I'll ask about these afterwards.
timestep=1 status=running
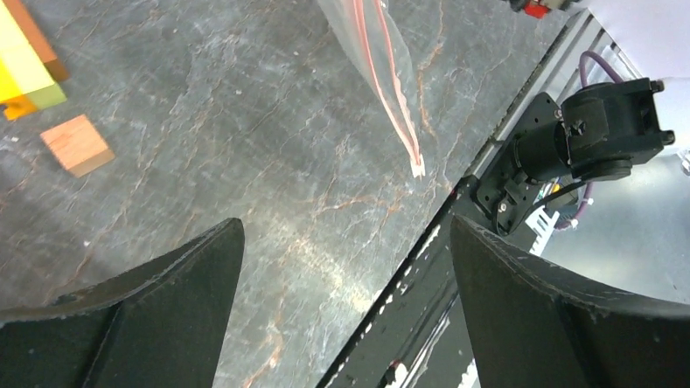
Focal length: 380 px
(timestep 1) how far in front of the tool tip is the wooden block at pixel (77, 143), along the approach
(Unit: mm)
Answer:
Something like 104 mm.
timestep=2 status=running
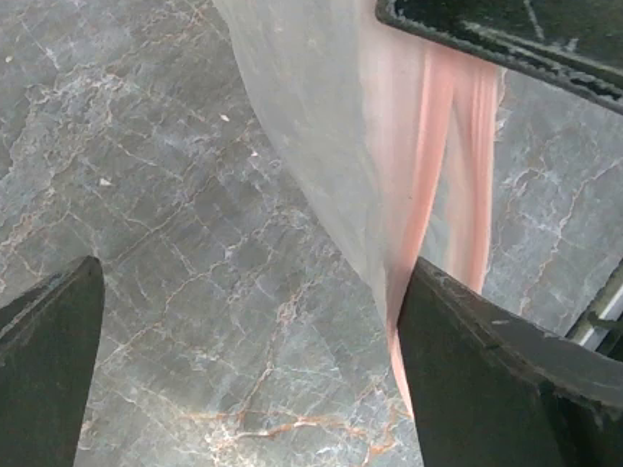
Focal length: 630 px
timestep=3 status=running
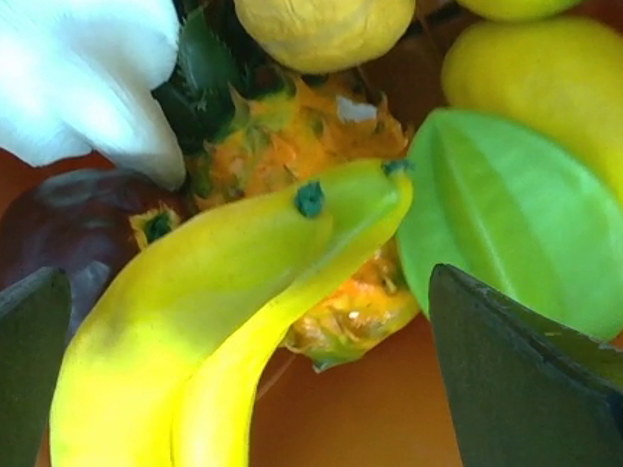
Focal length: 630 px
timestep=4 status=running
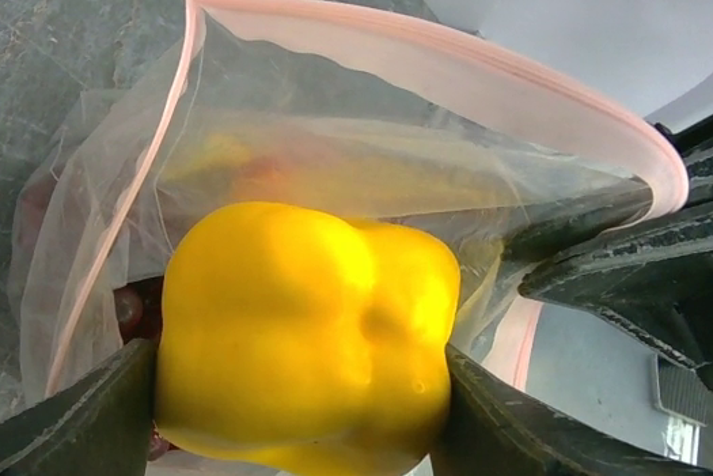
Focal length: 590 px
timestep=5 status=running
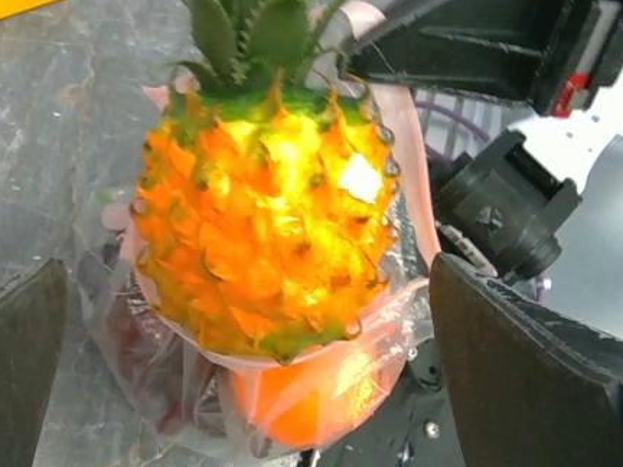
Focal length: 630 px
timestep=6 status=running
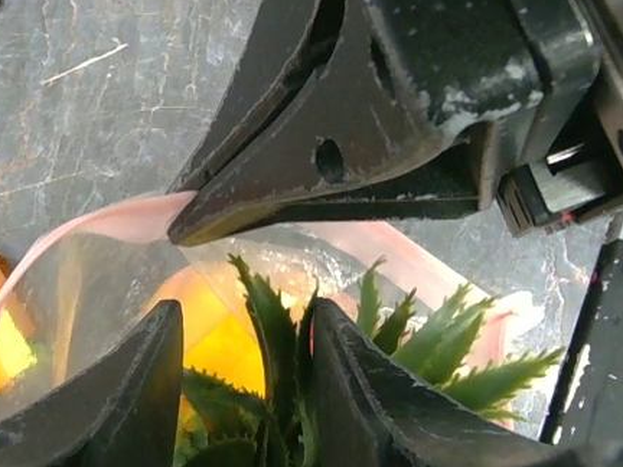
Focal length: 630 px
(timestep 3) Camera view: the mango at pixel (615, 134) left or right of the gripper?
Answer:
From what I can see, right.
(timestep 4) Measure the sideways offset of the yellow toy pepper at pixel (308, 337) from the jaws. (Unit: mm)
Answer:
4 mm to the right to line up with the yellow toy pepper at pixel (308, 337).
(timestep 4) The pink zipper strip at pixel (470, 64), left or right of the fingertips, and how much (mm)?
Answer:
34 mm to the right to line up with the pink zipper strip at pixel (470, 64).
